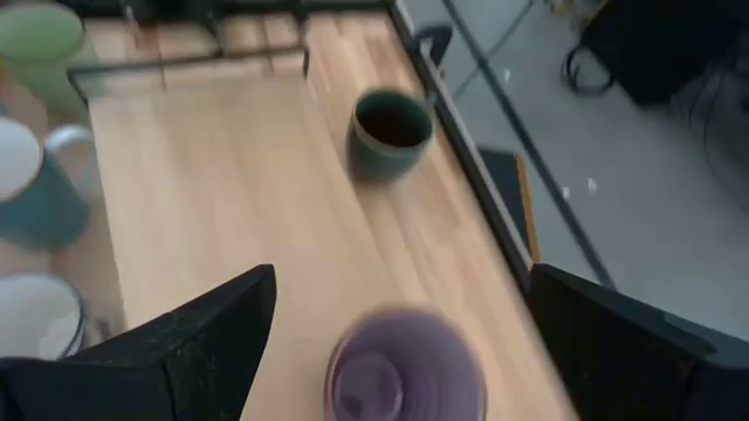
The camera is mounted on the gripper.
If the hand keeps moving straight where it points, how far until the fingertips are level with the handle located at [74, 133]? roughly 0.270 m
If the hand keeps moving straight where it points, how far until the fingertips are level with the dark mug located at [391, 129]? roughly 0.415 m
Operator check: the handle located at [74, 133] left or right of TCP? left
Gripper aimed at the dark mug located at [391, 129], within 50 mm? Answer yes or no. yes
